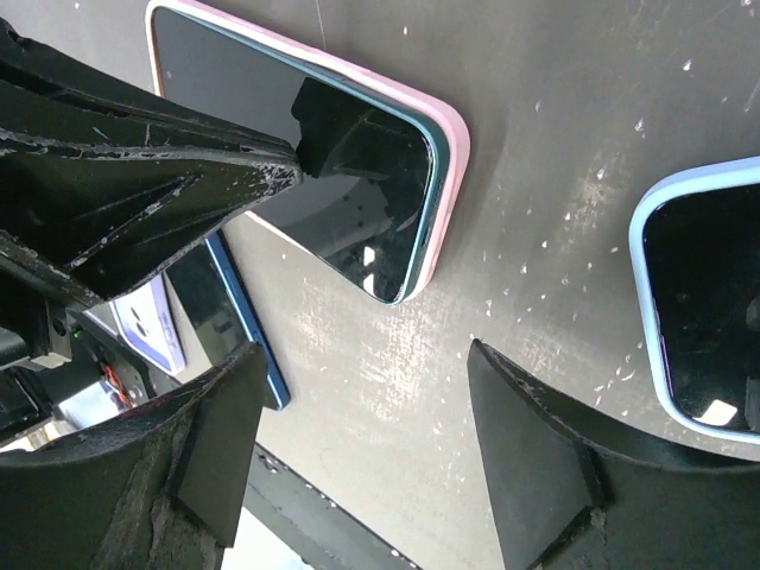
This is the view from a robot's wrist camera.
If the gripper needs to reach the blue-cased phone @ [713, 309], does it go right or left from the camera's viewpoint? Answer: Right
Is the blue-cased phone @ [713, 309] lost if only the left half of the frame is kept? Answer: Yes
